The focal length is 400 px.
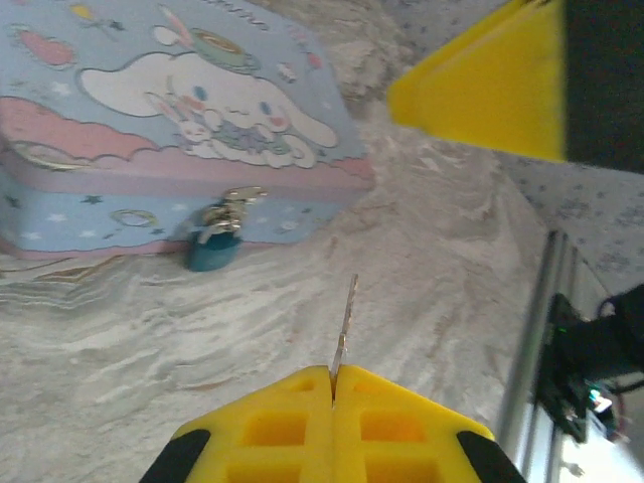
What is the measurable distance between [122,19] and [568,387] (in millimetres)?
475

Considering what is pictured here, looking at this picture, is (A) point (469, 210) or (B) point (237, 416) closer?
(B) point (237, 416)

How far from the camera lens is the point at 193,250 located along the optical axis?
206 mm

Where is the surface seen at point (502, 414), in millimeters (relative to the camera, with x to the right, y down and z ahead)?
(155, 146, 333)

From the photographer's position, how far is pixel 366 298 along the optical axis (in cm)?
29.1

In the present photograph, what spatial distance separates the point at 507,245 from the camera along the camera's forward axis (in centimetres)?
50.9

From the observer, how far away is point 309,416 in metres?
0.069

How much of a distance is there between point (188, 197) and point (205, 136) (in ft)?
0.087

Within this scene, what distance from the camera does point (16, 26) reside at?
0.132m

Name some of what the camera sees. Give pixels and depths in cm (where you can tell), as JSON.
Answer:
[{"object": "table", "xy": [433, 282], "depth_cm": 35.7}, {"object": "tin", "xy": [151, 131], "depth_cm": 14.8}, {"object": "key", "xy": [347, 314]}, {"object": "padlock", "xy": [213, 249], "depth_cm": 20.0}, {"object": "clasp", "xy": [242, 198], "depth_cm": 18.2}]

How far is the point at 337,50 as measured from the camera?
45.7cm

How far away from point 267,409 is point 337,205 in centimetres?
17.2

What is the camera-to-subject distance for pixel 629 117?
0.076 m

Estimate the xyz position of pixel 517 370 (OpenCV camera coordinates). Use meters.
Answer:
(0.192, 0.125, 0.379)

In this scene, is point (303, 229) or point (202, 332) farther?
point (303, 229)

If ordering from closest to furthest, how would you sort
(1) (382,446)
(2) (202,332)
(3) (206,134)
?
1. (1) (382,446)
2. (3) (206,134)
3. (2) (202,332)

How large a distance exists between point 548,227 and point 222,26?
0.670 metres

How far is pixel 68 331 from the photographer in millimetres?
165
